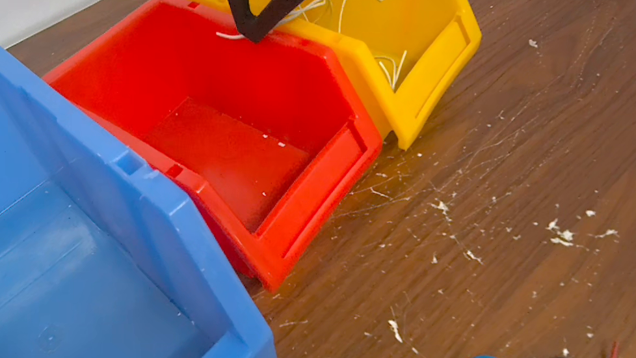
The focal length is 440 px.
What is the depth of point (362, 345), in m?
0.238
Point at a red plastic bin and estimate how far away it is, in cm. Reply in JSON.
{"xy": [246, 118], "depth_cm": 34.1}
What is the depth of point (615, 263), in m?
0.250
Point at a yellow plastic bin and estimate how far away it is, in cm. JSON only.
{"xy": [424, 26], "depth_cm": 33.2}
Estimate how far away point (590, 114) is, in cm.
31.4
